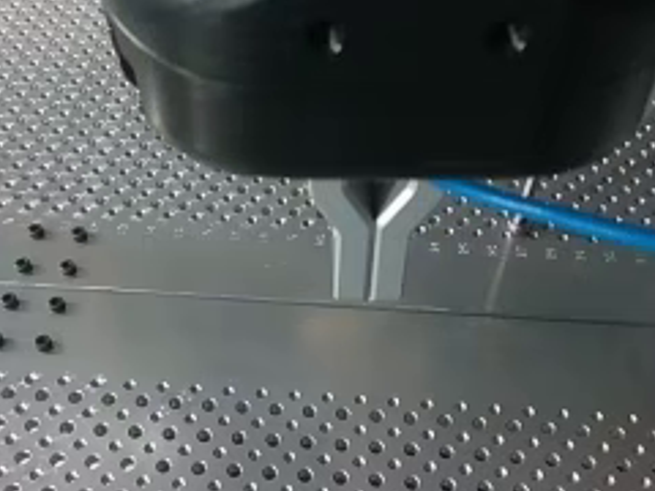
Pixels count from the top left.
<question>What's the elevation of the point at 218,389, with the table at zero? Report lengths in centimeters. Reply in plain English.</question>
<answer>Its height is 0.0 cm.</answer>
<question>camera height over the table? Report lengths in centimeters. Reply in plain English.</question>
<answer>The camera is at 44.0 cm.</answer>
